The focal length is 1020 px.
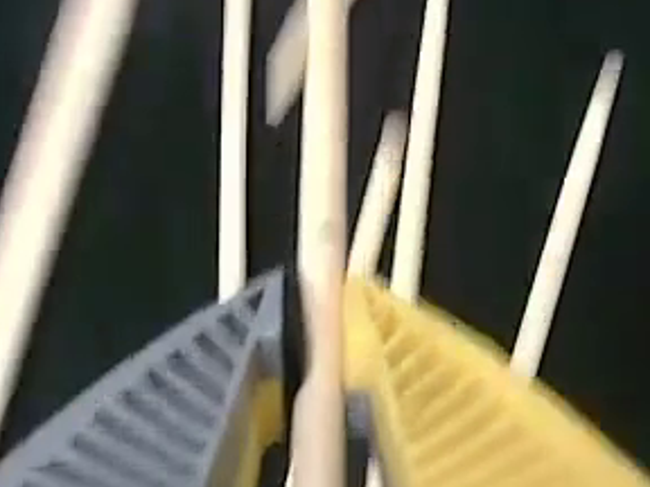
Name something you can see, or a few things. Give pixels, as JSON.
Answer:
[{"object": "slim pale wooden chopstick", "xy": [326, 52]}]

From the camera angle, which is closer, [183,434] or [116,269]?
[183,434]

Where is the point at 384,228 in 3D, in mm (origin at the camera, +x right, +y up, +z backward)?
(13, 3, -228)

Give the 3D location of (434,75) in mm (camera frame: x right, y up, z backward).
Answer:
(25, 39, -234)

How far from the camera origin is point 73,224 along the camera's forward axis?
0.752ft

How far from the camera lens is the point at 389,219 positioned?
22.8 cm

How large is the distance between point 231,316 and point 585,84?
14.1cm

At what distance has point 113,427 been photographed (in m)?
0.103

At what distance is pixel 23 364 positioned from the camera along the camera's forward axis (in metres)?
0.223

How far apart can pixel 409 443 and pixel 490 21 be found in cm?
15.6

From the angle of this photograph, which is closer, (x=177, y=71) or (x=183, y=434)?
(x=183, y=434)

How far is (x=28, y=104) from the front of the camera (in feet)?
0.770

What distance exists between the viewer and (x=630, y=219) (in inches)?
8.96

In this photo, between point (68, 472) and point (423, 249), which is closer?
point (68, 472)

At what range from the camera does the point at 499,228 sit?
8.95 inches

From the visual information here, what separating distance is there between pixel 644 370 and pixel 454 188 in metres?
0.056

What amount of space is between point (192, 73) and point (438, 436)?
0.151 m

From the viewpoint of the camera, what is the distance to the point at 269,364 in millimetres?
118
